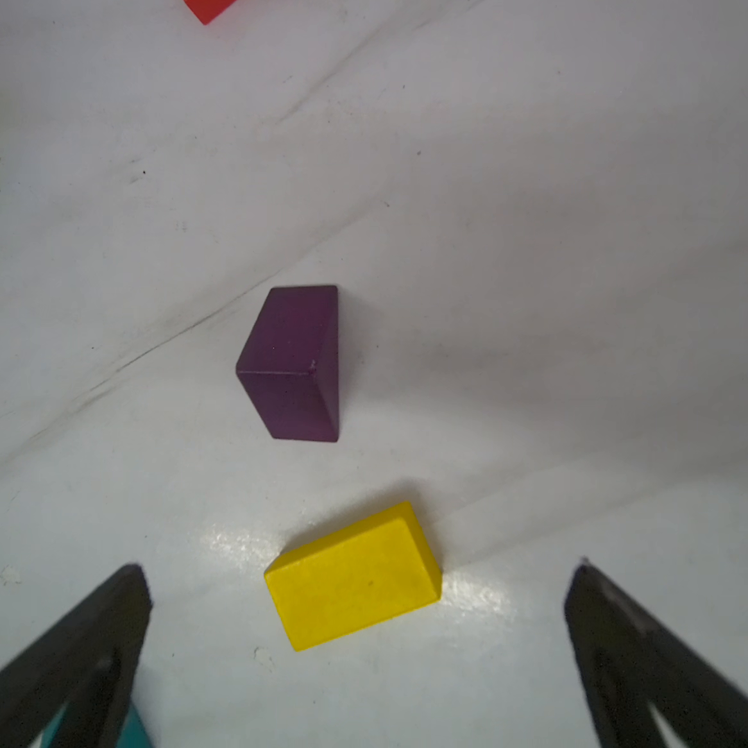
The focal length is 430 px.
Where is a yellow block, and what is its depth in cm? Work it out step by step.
Position in the image: (354, 579)
Edges: (278, 612), (428, 548)
Apparent span = sqrt((428 - 278)**2 + (612 - 548)**2) = 163 px
Physical span ~ 6.2 cm
Distance = focal length * physical span / apparent span = 430 * 6.2 / 163 = 16.4 cm
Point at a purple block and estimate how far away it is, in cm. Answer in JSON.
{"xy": [290, 355], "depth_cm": 14.8}
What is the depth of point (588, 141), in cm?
14.6
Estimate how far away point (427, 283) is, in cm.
16.1
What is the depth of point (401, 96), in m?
0.16
